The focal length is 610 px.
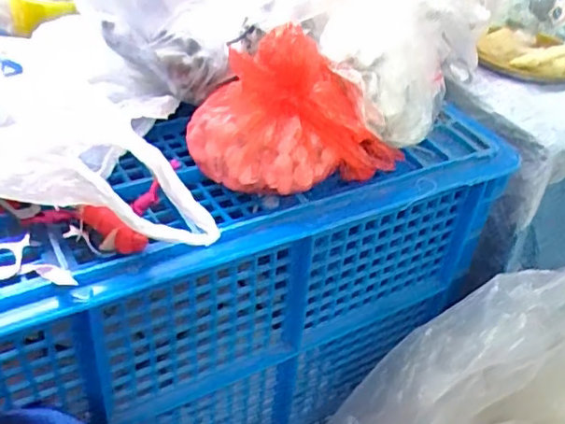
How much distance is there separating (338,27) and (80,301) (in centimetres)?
31.7

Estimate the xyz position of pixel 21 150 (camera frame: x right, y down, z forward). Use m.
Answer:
(-0.189, -0.044, 0.437)

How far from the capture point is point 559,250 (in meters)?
0.661

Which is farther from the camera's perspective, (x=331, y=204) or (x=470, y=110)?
(x=470, y=110)

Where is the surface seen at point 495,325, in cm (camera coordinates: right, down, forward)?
(18.3, 9.7, 52.0)

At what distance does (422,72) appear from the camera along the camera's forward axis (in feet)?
1.732

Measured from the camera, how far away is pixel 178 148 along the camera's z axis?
54.5 cm

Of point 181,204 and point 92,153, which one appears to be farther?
point 92,153

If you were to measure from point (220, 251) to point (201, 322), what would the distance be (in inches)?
3.10

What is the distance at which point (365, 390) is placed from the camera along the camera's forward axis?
1.783ft

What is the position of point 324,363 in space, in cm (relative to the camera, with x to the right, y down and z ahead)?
(4.2, 15.3, 61.1)

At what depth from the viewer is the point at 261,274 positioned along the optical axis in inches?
19.22

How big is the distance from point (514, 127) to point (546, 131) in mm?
31

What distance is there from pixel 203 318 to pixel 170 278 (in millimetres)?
71

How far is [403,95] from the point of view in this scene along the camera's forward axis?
51.2cm

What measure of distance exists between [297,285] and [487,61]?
13.99 inches

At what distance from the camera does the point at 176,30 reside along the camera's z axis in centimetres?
53.7

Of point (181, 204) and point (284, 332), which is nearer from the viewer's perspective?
point (181, 204)

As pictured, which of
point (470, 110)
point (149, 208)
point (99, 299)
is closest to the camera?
point (99, 299)

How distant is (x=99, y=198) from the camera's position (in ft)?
1.365

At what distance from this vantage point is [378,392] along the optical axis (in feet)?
1.748

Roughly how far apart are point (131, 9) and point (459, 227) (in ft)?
1.193

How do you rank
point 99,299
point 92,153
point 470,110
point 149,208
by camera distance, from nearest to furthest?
1. point 99,299
2. point 149,208
3. point 92,153
4. point 470,110
